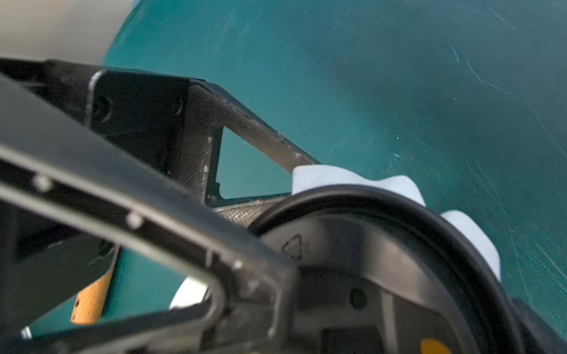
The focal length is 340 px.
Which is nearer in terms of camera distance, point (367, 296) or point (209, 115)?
point (367, 296)

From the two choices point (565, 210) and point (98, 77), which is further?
point (565, 210)

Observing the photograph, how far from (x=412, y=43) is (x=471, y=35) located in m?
0.049

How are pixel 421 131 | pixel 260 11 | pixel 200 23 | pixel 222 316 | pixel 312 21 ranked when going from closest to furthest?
pixel 222 316 < pixel 421 131 < pixel 312 21 < pixel 260 11 < pixel 200 23

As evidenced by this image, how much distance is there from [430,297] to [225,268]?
46 mm

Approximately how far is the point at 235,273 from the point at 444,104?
0.770 ft

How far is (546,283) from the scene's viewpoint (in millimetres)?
199

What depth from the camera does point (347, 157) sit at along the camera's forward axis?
0.281 m

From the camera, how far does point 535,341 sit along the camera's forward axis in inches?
2.99

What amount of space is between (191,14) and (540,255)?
0.412 meters

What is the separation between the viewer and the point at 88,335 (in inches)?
2.93

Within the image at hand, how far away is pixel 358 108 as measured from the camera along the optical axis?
0.283 m

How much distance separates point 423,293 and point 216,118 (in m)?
0.106

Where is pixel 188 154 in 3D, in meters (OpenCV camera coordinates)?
(-0.038, -0.010, 0.154)

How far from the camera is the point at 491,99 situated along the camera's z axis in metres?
0.231

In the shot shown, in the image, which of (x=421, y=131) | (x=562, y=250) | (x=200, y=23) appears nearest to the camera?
(x=562, y=250)

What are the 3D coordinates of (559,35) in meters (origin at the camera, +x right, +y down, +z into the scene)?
(0.208, -0.099, 0.213)

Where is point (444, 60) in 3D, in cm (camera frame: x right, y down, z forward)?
(13.3, -9.0, 25.3)

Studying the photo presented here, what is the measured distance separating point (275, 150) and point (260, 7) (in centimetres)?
26.4

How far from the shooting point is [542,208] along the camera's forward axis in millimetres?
205

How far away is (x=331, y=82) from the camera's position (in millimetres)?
301

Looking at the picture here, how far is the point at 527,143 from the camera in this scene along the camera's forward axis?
0.214m
